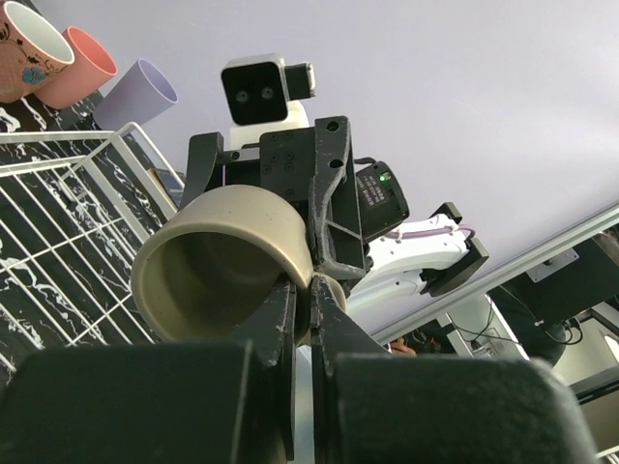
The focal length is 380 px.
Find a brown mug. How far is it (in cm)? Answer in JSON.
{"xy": [35, 52], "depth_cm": 43.2}
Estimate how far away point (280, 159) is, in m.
0.233
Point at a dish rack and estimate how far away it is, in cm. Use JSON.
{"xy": [73, 229], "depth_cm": 46.8}
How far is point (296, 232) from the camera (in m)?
0.149
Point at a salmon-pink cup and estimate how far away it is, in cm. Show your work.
Location: (93, 68)
Edge pixels: (41, 101), (99, 44)
Size in the image = √((99 - 41)² + (101 - 44)²) = 81 px
Real size ≈ 12.1 cm
Depth = focal length · real size / size in the image = 380 · 12.1 / 81 = 56.8 cm
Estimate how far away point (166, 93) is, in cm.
67.2
